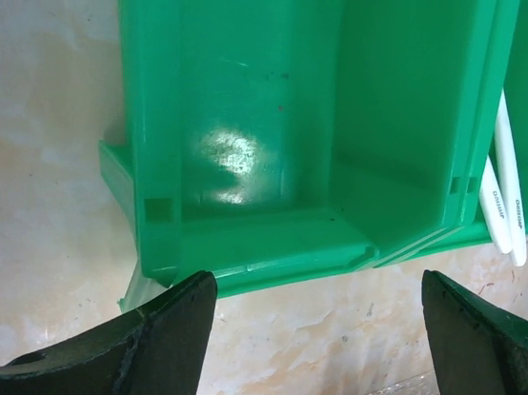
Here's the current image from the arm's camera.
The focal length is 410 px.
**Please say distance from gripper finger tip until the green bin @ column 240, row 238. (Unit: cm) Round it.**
The fingertips are 5 cm from the green bin @ column 240, row 238.

